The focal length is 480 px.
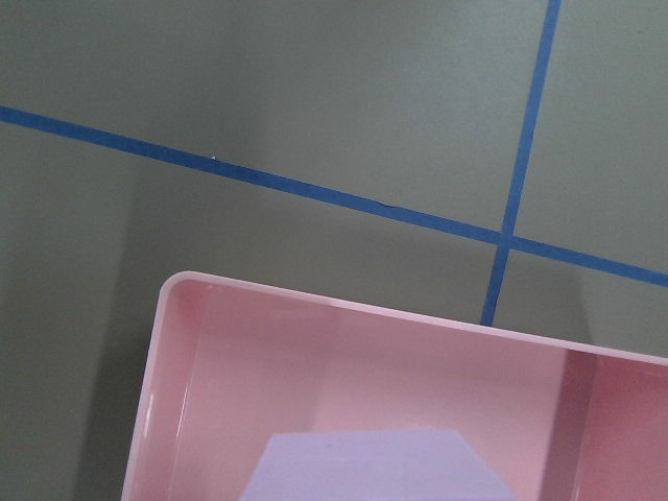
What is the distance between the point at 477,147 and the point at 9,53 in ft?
1.109

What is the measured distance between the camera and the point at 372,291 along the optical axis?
35.9 centimetres

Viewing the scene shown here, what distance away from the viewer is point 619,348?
15.02 inches

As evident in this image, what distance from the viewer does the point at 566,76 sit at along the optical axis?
1.228 feet

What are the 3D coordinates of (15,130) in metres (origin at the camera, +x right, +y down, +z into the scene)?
(-0.219, -0.084, 0.332)

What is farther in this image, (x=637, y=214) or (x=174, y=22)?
(x=637, y=214)

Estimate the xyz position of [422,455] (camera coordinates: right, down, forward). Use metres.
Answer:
(0.027, 0.063, 0.149)

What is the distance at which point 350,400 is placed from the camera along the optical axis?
35.6 centimetres

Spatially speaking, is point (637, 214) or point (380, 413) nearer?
point (380, 413)

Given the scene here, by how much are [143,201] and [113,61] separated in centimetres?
10.0

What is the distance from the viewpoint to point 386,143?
35.9 centimetres

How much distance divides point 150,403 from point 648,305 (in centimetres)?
37.2

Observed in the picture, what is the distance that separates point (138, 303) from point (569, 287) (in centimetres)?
32.3

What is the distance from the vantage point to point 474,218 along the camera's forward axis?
14.46 inches

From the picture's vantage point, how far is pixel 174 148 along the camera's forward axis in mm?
343

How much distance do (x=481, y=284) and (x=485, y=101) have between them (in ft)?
0.455

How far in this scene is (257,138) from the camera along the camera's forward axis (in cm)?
34.9

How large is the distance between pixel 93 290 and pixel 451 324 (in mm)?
244

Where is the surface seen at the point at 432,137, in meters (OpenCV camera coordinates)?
(0.074, -0.086, 0.363)

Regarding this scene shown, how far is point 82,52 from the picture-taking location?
335mm

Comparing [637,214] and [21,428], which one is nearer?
[21,428]
